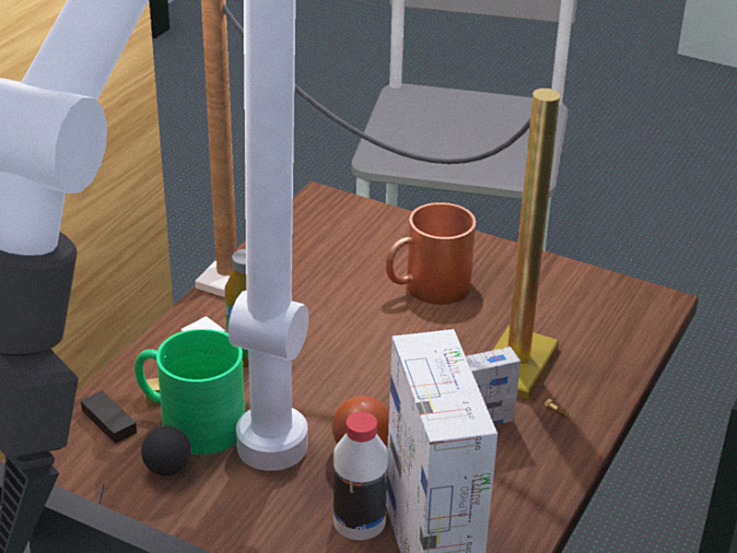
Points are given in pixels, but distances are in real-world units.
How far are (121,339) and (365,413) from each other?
894 millimetres

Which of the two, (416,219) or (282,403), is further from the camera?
(416,219)

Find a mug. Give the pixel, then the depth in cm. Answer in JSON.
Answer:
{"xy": [198, 400], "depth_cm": 142.6}

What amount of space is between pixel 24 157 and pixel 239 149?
10.080 ft

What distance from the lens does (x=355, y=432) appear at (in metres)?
1.31

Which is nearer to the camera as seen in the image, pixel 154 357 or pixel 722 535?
pixel 722 535

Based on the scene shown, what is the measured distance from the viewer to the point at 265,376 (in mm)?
1393

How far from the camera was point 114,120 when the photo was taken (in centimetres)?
194.2

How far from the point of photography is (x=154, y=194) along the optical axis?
2.09 m

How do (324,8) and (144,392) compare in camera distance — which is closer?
(144,392)

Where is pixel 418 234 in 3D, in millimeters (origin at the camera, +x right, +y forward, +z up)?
(62, 1660, 52)

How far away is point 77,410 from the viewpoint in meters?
1.53

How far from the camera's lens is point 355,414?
132.5cm

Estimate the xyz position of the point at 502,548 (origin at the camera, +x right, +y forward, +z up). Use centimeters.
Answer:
(13.6, 136.6, -27.6)

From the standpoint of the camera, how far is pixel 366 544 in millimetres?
1368

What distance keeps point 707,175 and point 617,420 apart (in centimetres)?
238.7

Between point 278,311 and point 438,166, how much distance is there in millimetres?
1580

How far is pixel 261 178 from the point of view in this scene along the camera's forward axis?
1.27m
